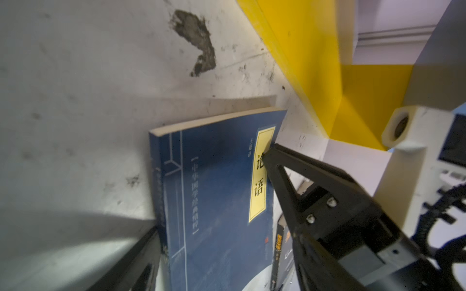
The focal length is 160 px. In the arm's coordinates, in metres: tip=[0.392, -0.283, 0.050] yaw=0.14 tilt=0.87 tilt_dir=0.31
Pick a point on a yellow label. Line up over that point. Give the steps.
Yellow label: pixel (266, 133)
Going straight down, the gripper lands at: (201, 218)
Offset right in the image ~ 0.076 m
Offset up in the image ~ 0.037 m
Image right, in the arm's axes = (cos(yaw), sin(yaw)) = (cos(0.14), sin(0.14)) = (0.990, 0.140)
Image up, in the arm's axes = (-sin(yaw), cos(yaw)) = (-0.140, 0.990)
Move = offset right * image right + offset up * image up = 0.076 * (0.990, 0.140) + 0.037 * (-0.140, 0.990) = (0.070, 0.047) m
Target = tip + move = (0.392, -0.283) + (0.070, 0.047) = (0.462, -0.236) m
Length of the move = sqrt(0.070**2 + 0.047**2) = 0.084 m
Already lined up (within 0.02 m)? 0.084 >= 0.02, so no
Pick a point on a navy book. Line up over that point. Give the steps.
Navy book: pixel (212, 187)
Going straight down, the gripper lands at: (201, 218)
Offset right in the image ~ 0.010 m
Offset up in the image ~ 0.017 m
Image right, in the arm's axes = (cos(yaw), sin(yaw)) = (cos(0.14), sin(0.14)) = (0.990, 0.140)
Image up, in the arm's axes = (-sin(yaw), cos(yaw)) = (-0.140, 0.990)
Move = offset right * image right + offset up * image up = 0.010 * (0.990, 0.140) + 0.017 * (-0.140, 0.990) = (0.008, 0.018) m
Target = tip + move = (0.392, -0.283) + (0.008, 0.018) = (0.400, -0.265) m
Length of the move = sqrt(0.008**2 + 0.018**2) = 0.01970 m
Already lined up (within 0.02 m)? 0.01970 < 0.02, so yes
